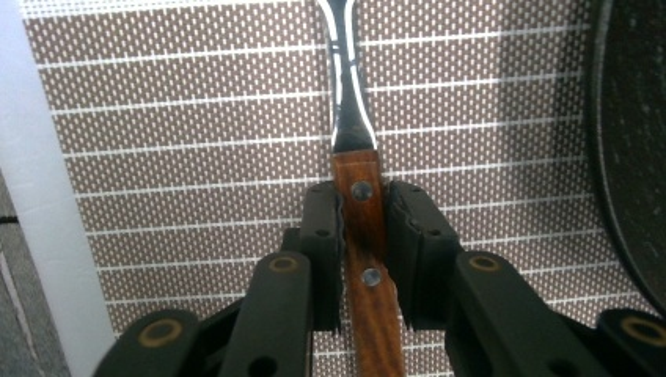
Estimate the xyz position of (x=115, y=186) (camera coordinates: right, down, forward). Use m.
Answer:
(-0.068, -0.001, 0.106)

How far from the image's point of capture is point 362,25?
9.5cm

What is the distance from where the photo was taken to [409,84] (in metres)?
0.099

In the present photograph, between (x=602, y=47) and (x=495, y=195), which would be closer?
(x=602, y=47)

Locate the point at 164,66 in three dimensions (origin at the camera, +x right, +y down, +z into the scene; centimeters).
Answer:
(-4.8, -3.5, 9.7)

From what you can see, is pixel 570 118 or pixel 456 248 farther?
pixel 570 118

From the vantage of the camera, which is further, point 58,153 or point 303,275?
point 58,153

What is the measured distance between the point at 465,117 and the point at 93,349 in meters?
0.151

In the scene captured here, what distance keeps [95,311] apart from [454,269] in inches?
4.77

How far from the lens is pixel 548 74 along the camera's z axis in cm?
10.0

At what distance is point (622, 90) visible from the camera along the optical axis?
0.272ft

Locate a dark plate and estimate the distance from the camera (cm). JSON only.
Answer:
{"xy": [636, 142], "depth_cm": 8.8}

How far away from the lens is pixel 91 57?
0.095 meters

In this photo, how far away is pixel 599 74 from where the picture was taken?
0.258ft

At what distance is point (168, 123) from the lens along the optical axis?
101mm

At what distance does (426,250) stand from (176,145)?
7.8cm

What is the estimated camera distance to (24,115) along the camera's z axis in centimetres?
9.9

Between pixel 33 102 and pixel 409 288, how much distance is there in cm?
11.6
